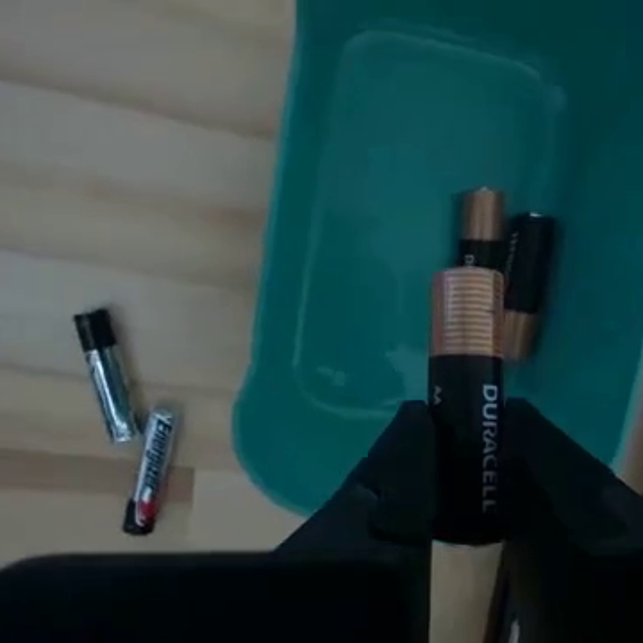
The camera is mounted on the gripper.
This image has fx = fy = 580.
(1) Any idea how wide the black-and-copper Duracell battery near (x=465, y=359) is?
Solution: About 0.012 meters
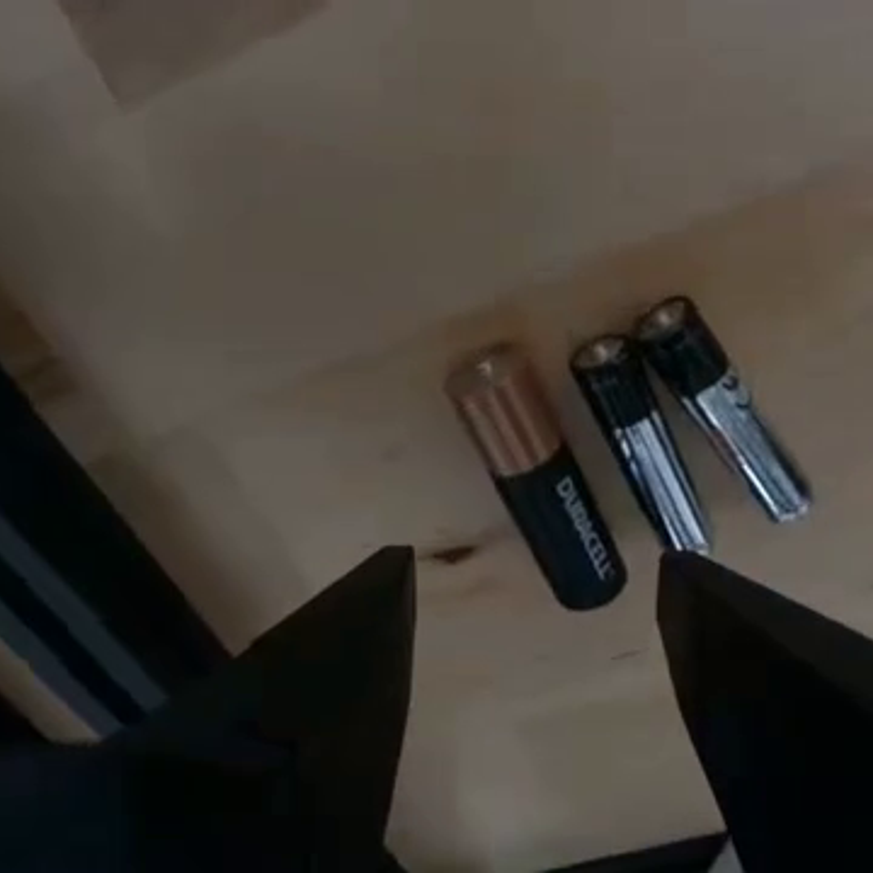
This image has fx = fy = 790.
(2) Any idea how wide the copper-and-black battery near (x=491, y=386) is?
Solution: About 0.014 meters
